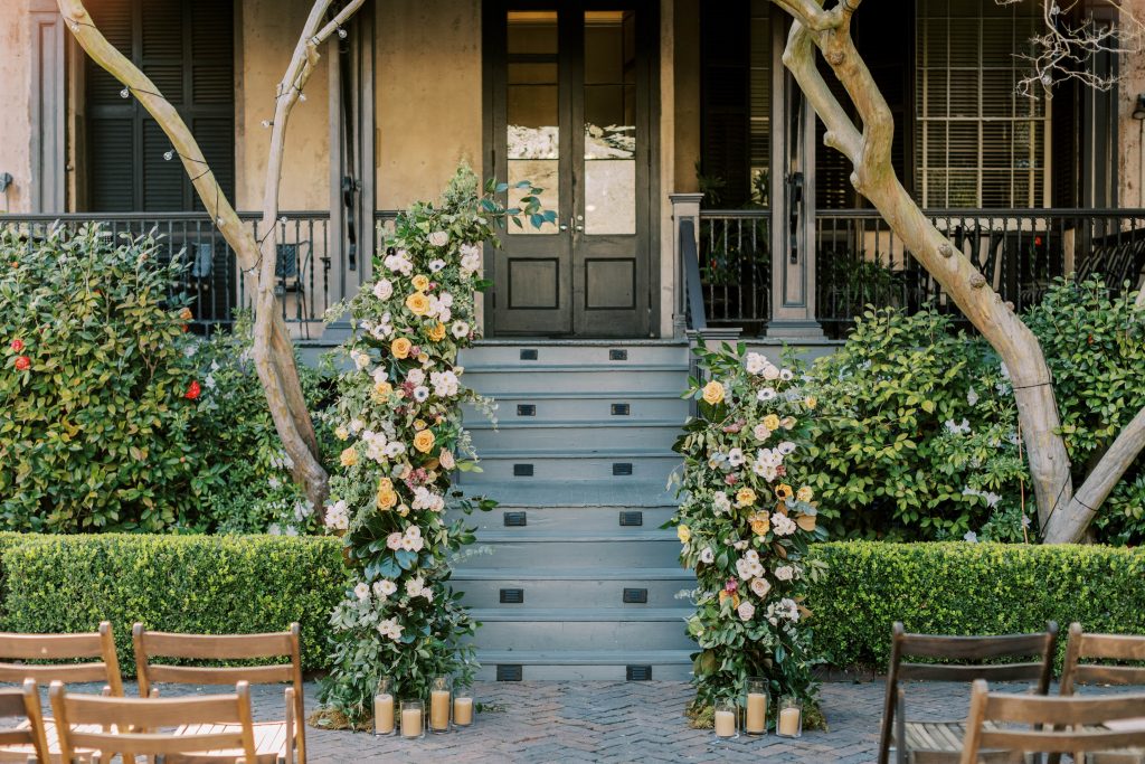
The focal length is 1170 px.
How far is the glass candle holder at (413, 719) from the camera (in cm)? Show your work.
Edges: (412, 699), (412, 738)
Real size ≈ 19.7 cm
Size in pixels = 738 − 699 = 39 px
Depth = focal length × real size / size in pixels = 1170 × 19.7 / 39 = 591.0 cm
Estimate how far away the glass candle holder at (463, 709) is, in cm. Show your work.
Edges: (463, 692), (462, 727)
Real size ≈ 18.2 cm
Size in pixels = √((463 − 462)² + (727 − 692)²) = 35 px
Depth = focal length × real size / size in pixels = 1170 × 18.2 / 35 = 608.4 cm
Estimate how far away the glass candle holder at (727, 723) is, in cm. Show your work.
Edges: (725, 703), (725, 738)
Real size ≈ 18.0 cm
Size in pixels = 738 − 703 = 35 px
Depth = focal length × real size / size in pixels = 1170 × 18.0 / 35 = 601.7 cm
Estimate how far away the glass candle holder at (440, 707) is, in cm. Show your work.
Edges: (441, 675), (439, 732)
Real size ≈ 29.4 cm
Size in pixels = √((441 − 439)² + (732 − 675)²) = 57 px
Depth = focal length × real size / size in pixels = 1170 × 29.4 / 57 = 603.5 cm
